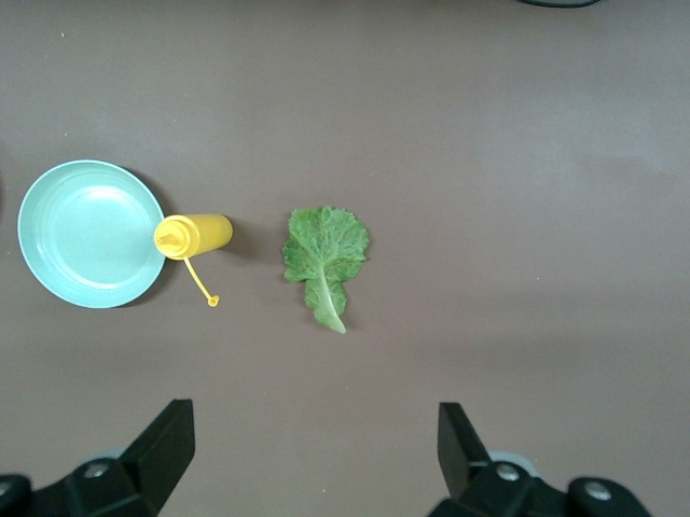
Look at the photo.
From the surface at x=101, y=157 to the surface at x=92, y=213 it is 3.1 inches.
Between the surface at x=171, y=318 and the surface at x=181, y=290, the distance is 1.7 inches.
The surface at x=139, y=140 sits 22.0 inches from the camera.
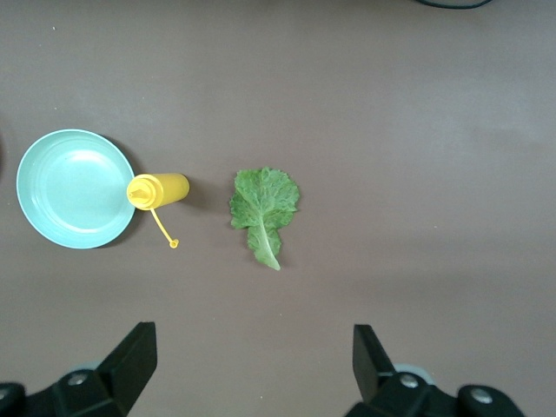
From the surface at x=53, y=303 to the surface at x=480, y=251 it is 30.5 inches.
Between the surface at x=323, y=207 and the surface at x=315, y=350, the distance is 10.5 inches.
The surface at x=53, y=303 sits 23.9 inches from the camera.
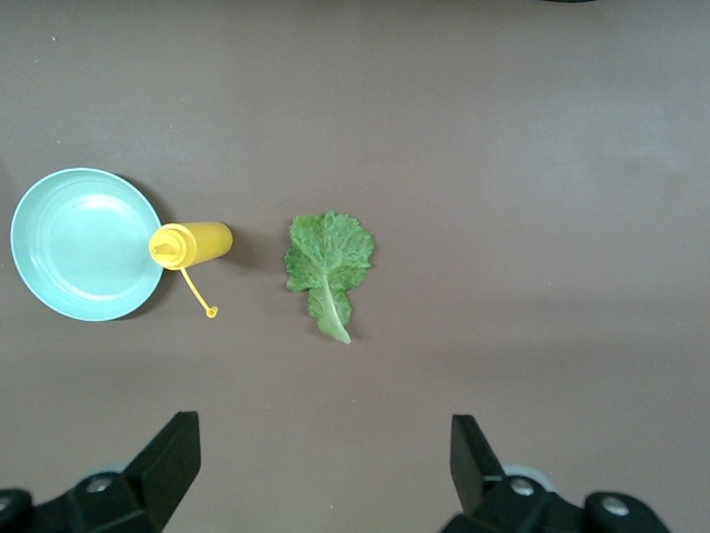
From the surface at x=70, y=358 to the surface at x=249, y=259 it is 11.6 inches.
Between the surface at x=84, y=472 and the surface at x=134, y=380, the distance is 6.5 inches.
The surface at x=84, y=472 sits 24.5 inches from the camera.
